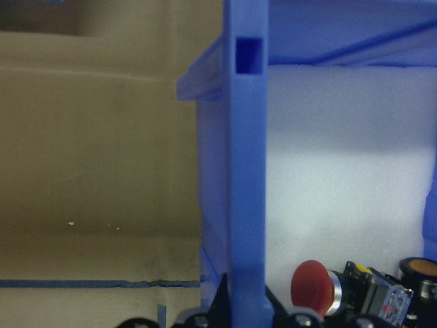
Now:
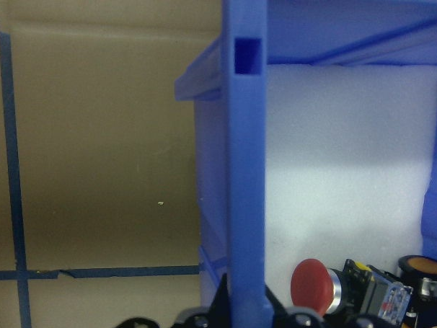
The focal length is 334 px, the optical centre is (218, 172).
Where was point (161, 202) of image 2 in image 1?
[71, 223]
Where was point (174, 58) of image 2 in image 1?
[82, 91]
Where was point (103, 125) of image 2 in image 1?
[14, 151]
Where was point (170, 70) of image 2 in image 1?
[78, 102]
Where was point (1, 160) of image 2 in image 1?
out of view
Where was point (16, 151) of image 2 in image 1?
out of view
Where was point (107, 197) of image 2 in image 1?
[19, 217]
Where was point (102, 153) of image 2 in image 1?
[13, 177]
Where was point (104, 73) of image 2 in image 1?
[14, 103]
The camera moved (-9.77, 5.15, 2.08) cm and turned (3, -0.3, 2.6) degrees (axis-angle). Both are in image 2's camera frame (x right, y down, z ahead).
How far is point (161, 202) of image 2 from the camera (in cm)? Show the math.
Match in image 1: (71, 223)
Lens distortion: small
Without the rotation = (71, 223) rotated by (-3, 0.3, -2.6) degrees = (75, 248)
Disparity in x = 75 − 161 = -86 px
Pixels from centre = 75 − 218 = -143 px
Depth = (focal length × move right − pixels from centre × move ahead) ÷ disparity = (334 × (-9.77) − (-143) × 2.08) ÷ (-86) = (-3263.18 − (-297.44)) ÷ (-86) = -2965.74 ÷ (-86) = 34.5 cm
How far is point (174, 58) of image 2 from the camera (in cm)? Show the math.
Match in image 1: (82, 91)
Lens distortion: small
Without the rotation = (82, 91) rotated by (-3, 0.3, -2.6) degrees = (82, 116)
Disparity in x = 82 − 174 = -92 px
Pixels from centre = 82 − 218 = -136 px
Depth = (focal length × move right − pixels from centre × move ahead) ÷ disparity = (334 × (-9.77) − (-136) × 2.08) ÷ (-92) = (-3263.18 − (-282.88)) ÷ (-92) = -2980.3 ÷ (-92) = 32.4 cm
